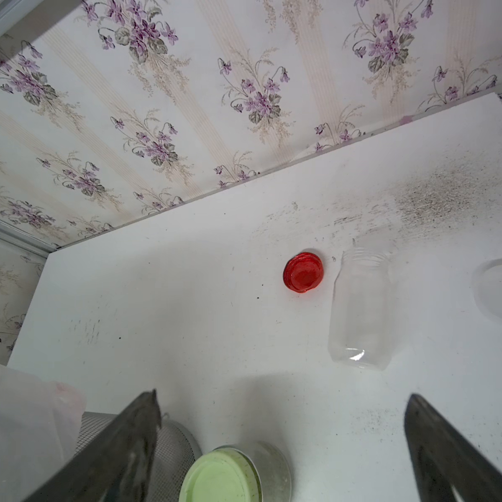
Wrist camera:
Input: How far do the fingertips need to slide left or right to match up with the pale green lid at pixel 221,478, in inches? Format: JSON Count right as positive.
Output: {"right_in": -2.2}
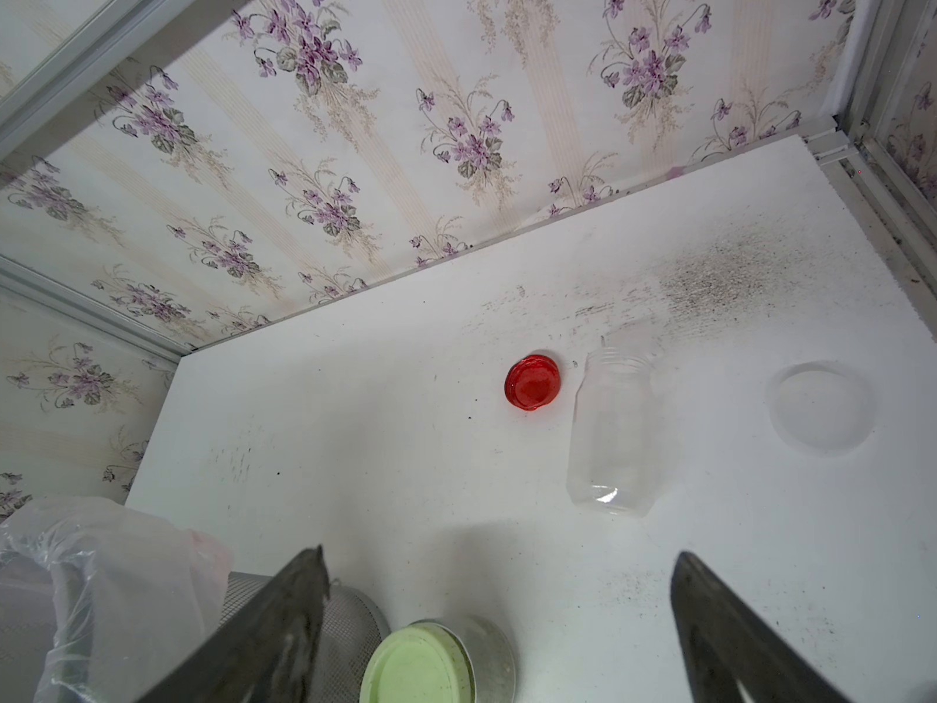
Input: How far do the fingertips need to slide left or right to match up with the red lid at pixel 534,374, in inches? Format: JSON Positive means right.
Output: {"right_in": 1.7}
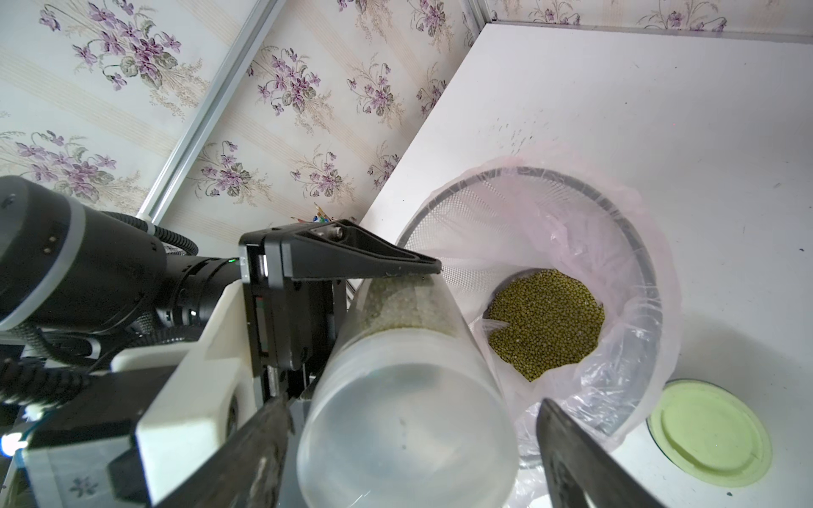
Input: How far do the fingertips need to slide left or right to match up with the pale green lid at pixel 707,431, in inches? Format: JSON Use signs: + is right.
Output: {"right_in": 10.9}
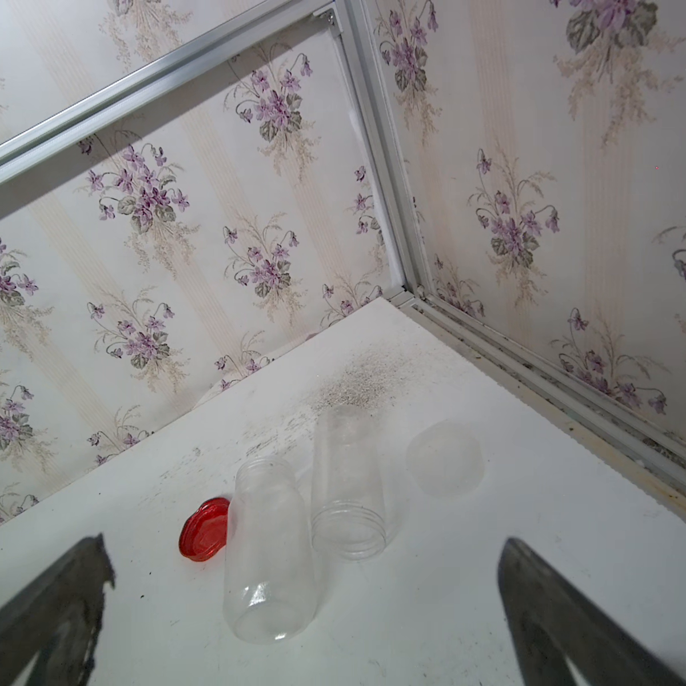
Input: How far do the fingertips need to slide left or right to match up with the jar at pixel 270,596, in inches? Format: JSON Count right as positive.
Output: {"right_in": -0.9}
